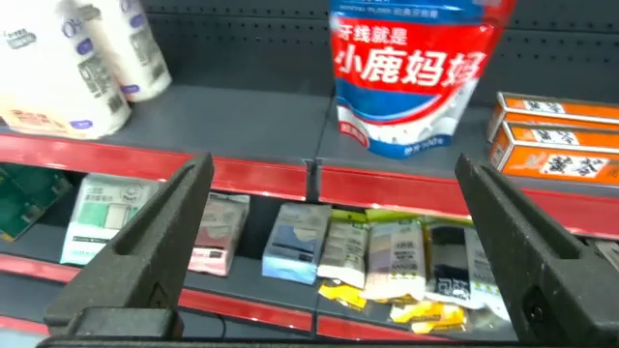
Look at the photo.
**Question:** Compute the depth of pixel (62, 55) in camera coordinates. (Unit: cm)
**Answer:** 34.3cm

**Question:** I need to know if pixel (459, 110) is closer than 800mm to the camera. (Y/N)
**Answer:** Y

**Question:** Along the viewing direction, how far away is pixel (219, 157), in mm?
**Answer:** 363mm

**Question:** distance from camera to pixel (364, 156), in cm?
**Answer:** 35.0cm

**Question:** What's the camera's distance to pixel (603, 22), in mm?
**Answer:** 459mm

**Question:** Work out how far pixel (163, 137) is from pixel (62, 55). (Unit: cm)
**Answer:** 12.7cm

